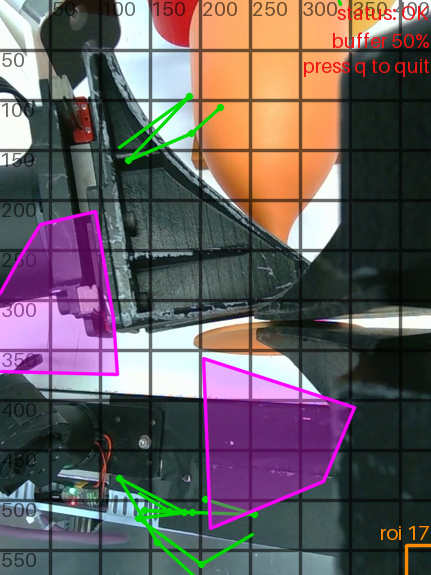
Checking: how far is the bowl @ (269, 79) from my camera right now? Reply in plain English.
Along the camera's viewing axis, the bowl @ (269, 79) is 5.7 inches out.
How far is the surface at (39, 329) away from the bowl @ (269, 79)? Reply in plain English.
A straight line from the surface at (39, 329) to the bowl @ (269, 79) would be 16.2 inches long.
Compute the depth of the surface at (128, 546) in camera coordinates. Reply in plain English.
The range from the camera to the surface at (128, 546) is 14.4 inches.
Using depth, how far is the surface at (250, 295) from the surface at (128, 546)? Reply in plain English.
The distance from the surface at (250, 295) to the surface at (128, 546) is 13.7 inches.
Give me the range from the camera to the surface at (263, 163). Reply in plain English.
From the viewpoint of this photo, the surface at (263, 163) is 6.2 inches away.
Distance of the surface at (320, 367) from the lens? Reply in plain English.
The surface at (320, 367) has a depth from the camera of 3.4 inches.
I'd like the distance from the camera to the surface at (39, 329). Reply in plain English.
The distance between the lens and the surface at (39, 329) is 18.2 inches.
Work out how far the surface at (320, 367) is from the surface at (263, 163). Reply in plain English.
The segment joining the surface at (320, 367) and the surface at (263, 163) has a length of 3.8 inches.
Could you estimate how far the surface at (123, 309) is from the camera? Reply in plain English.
The surface at (123, 309) is at a depth of 5.3 inches.
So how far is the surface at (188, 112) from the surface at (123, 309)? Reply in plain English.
Measured point to point, the surface at (188, 112) and the surface at (123, 309) are 16.5 inches apart.
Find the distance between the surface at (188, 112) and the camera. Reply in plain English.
The z-distance from the camera to the surface at (188, 112) is 19.3 inches.
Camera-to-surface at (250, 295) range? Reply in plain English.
Relative to the camera, the surface at (250, 295) sits at a depth of 6.0 inches.
